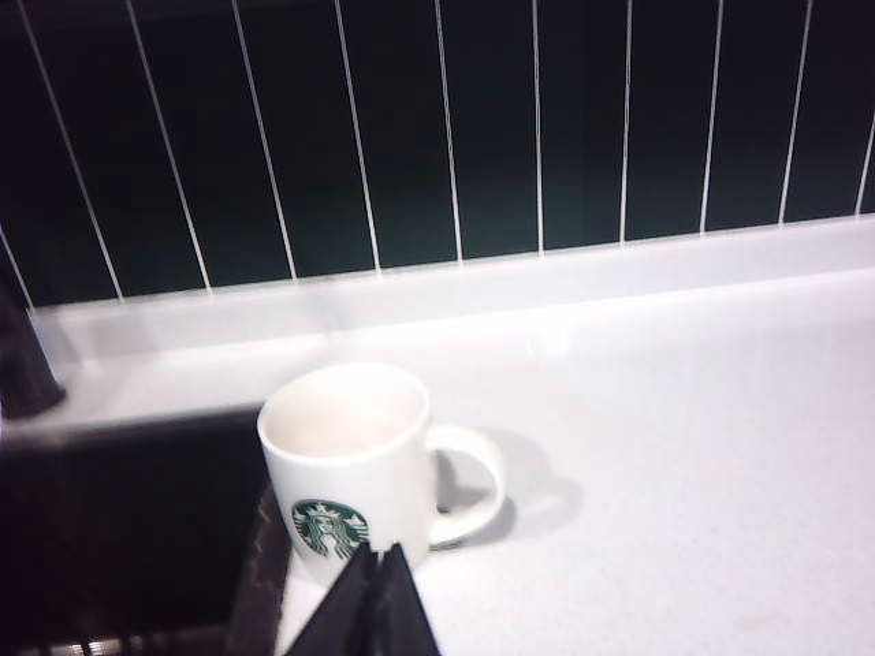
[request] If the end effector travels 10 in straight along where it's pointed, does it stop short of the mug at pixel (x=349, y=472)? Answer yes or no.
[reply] no
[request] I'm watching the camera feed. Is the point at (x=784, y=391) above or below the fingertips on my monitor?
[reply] above
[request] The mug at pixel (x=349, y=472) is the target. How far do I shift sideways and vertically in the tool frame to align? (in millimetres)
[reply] 38 mm left, 123 mm down
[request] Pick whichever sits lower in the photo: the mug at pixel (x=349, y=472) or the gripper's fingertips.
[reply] the gripper's fingertips
